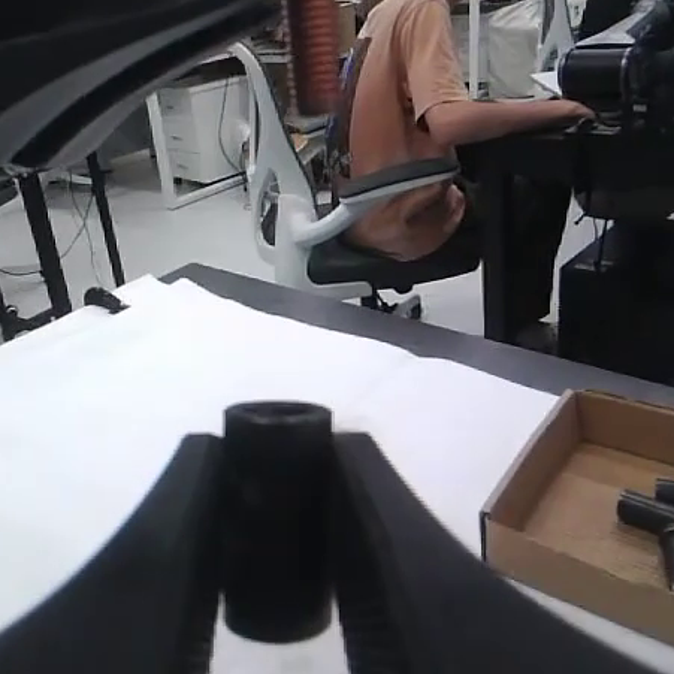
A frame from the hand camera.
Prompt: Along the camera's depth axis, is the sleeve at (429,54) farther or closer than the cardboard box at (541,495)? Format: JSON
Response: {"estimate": "farther"}

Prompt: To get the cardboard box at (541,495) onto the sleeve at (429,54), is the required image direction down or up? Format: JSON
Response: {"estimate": "up"}

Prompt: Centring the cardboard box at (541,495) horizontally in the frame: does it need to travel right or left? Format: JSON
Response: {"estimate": "left"}

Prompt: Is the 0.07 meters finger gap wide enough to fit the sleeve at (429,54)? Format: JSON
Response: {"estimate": false}

